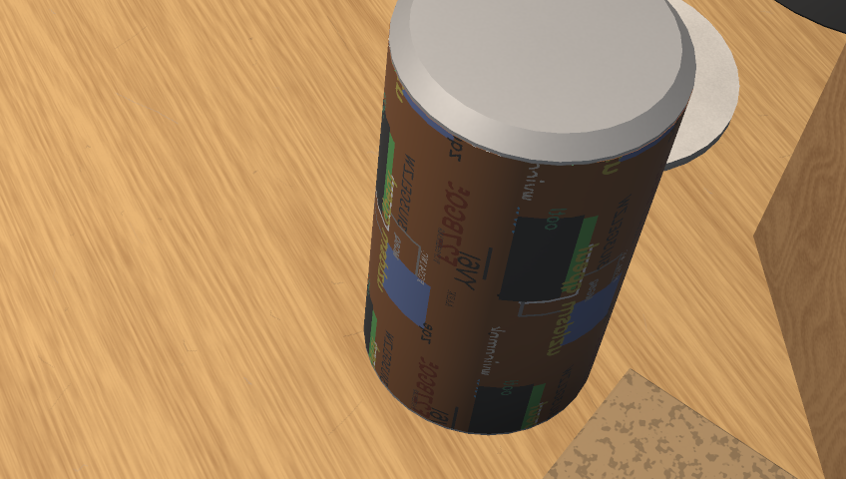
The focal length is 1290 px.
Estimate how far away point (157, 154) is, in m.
0.40
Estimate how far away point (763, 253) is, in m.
0.39
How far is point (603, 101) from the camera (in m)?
0.26
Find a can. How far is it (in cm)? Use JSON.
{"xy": [514, 196], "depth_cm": 26.5}
